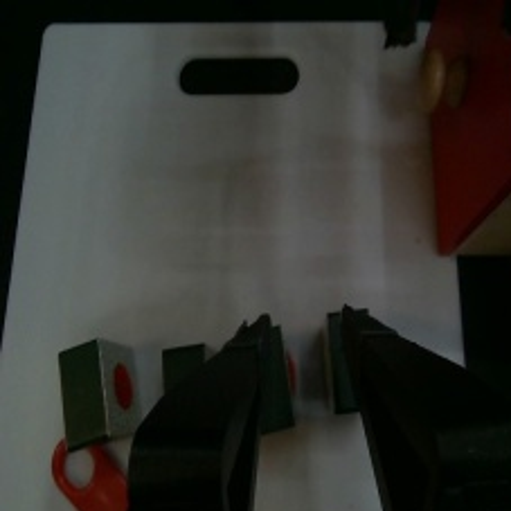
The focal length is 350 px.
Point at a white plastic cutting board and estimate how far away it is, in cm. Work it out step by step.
Pixel: (203, 226)
Edge pixels: (10, 299), (458, 299)
Size in the image = 458 - 10 = 448 px
Physical size: about 27.4 cm
Depth = focal length * physical size / size in the image = 350 * 27.4 / 448 = 21.4 cm
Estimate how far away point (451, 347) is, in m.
0.209
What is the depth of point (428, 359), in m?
0.097
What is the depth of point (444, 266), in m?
0.218
